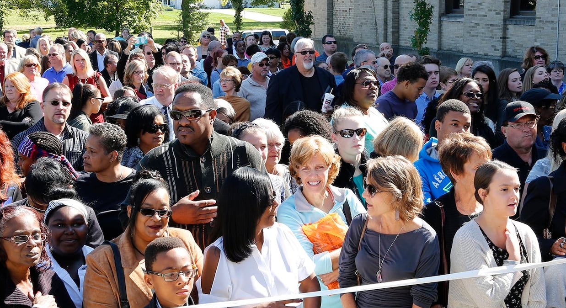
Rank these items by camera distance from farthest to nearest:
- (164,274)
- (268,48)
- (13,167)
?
(268,48) > (13,167) > (164,274)

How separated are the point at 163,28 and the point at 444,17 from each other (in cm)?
3034

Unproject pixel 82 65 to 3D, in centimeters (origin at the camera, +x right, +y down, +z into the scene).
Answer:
(-259, -114, 934)

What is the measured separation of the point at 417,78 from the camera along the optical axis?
7539mm

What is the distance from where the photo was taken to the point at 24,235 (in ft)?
11.6

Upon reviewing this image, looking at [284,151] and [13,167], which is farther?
[284,151]

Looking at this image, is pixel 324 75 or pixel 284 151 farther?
pixel 324 75

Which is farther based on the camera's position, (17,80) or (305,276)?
(17,80)

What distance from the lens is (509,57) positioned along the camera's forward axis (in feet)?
62.5

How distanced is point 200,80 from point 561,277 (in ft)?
27.3

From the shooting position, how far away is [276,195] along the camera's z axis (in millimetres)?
3846

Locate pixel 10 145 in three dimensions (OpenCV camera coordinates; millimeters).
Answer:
(-1955, -62, 5176)

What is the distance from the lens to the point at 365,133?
552cm

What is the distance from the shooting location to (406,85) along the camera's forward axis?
761 cm

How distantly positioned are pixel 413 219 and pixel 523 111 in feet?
7.04

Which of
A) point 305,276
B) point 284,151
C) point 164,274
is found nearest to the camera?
point 164,274

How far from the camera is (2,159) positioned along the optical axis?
5.00 meters

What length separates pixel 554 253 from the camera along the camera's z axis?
3.97 m

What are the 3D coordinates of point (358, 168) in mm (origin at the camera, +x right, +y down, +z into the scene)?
(565, 107, 5267)

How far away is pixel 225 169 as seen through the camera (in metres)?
4.73

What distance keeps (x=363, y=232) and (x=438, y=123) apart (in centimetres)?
211

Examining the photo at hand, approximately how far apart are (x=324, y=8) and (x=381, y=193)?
26600 millimetres

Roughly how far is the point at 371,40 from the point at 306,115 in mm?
20903
